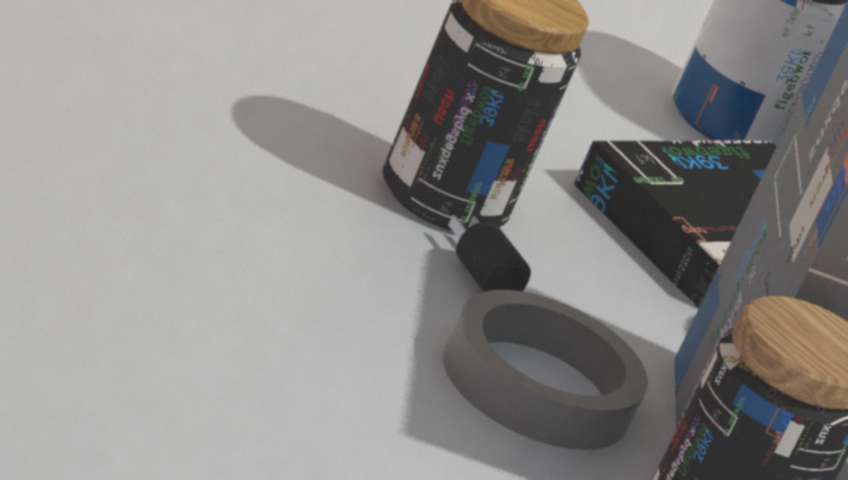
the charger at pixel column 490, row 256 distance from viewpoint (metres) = 1.56
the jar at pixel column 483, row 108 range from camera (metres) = 1.58
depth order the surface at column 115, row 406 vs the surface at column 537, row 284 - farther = surface at column 537, row 284
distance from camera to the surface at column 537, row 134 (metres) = 1.60
